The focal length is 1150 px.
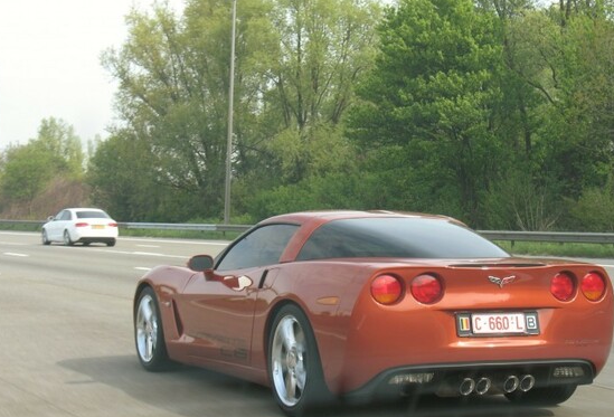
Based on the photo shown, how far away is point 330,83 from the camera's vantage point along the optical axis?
6434 centimetres

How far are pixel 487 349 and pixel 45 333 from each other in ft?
21.9

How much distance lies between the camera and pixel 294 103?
6523 centimetres

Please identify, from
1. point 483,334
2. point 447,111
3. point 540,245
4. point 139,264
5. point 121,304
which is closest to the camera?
point 483,334

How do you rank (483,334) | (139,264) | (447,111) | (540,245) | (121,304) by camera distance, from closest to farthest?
(483,334) → (121,304) → (139,264) → (540,245) → (447,111)

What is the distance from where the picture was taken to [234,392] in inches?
314

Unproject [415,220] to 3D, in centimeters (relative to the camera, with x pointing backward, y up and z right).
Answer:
(-764, -8, 72)

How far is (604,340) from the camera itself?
6.83 m

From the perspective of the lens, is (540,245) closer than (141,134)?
Yes

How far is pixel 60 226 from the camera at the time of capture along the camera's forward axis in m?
40.2

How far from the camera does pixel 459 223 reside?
782 centimetres

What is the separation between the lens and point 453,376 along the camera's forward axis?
21.0 feet

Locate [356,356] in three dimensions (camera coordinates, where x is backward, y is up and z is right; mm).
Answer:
(-6256, -800, 267)

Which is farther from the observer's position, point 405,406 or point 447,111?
point 447,111

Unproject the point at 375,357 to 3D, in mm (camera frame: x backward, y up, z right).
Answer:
(-6252, -806, 370)

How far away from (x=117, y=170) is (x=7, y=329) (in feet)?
191

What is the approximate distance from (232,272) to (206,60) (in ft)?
199

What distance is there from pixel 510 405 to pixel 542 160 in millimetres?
45331

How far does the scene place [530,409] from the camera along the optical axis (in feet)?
23.7

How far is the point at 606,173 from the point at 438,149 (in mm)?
7929

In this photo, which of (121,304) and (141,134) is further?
(141,134)

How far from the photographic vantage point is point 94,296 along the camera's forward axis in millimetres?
16660

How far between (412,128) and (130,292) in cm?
3463
